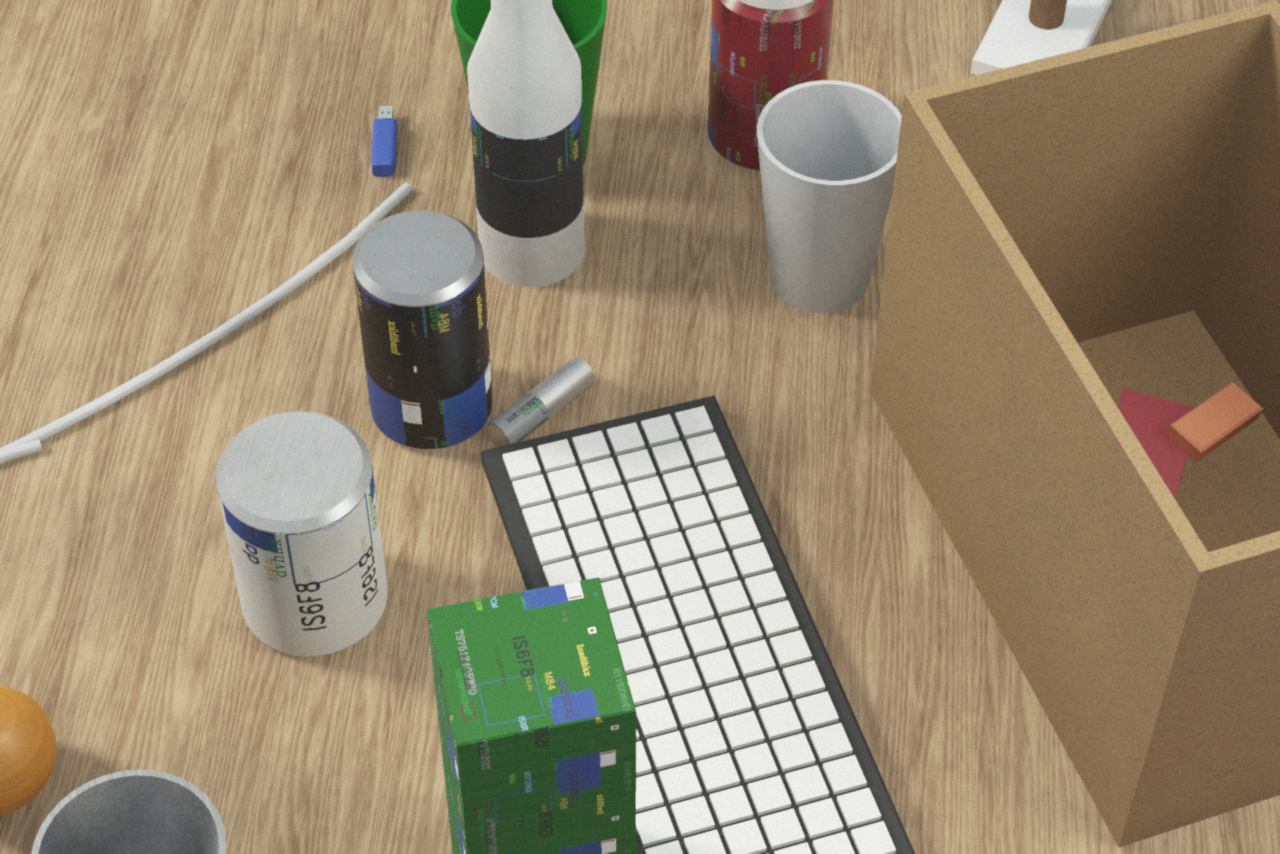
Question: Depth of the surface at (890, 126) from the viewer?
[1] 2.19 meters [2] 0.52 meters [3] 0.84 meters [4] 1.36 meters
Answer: [4]

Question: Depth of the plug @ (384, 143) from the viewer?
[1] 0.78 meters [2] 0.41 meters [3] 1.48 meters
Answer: [3]

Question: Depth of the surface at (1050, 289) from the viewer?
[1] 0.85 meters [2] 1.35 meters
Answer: [2]

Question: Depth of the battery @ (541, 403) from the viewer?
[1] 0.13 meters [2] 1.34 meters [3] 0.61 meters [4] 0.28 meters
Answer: [2]

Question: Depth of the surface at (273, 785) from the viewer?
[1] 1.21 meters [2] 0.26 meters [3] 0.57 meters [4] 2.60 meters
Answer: [1]

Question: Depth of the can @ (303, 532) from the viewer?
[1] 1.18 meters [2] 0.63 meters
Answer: [1]

